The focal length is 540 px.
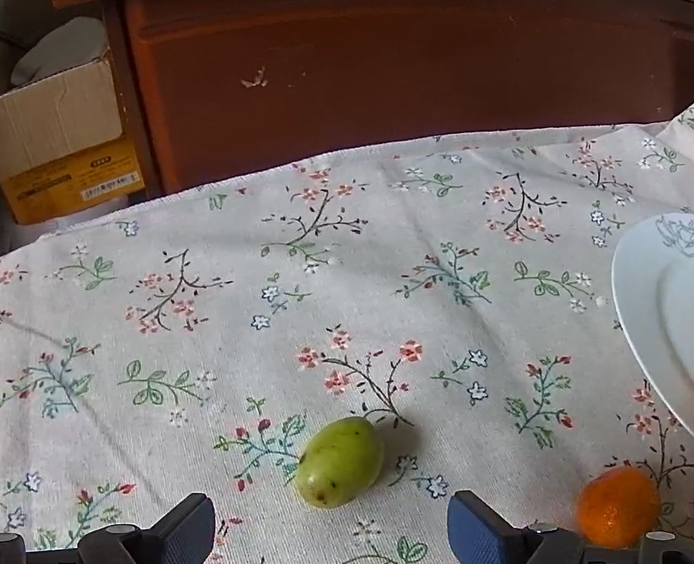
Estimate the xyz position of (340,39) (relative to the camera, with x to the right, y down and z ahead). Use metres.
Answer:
(-0.003, -0.136, 0.280)

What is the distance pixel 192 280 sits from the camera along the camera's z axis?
26.9 cm

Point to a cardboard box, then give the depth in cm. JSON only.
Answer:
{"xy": [56, 140], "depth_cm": 37.7}

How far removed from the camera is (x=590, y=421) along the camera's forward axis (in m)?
0.21

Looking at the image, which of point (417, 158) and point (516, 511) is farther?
point (417, 158)

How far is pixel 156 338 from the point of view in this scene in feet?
0.80

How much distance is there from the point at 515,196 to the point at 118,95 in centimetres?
23.6

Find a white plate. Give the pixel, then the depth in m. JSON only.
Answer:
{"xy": [650, 278], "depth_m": 0.265}

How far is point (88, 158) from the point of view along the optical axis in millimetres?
411

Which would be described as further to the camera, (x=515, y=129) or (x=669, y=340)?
(x=515, y=129)

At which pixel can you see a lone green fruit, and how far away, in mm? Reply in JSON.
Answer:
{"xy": [338, 471], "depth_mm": 175}

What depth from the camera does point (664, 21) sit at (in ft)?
1.03

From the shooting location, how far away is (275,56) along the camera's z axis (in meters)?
0.28

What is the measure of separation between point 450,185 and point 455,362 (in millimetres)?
123

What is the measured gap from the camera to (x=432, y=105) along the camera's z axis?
1.081 ft

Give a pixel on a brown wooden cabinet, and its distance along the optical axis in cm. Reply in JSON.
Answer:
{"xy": [403, 54], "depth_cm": 29.8}

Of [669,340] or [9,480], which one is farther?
[669,340]

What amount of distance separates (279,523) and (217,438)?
0.04m

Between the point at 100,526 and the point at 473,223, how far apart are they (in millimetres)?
242

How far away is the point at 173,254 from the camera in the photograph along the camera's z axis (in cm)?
28.0

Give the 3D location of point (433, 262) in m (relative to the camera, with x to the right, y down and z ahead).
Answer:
(0.045, -0.010, 0.278)
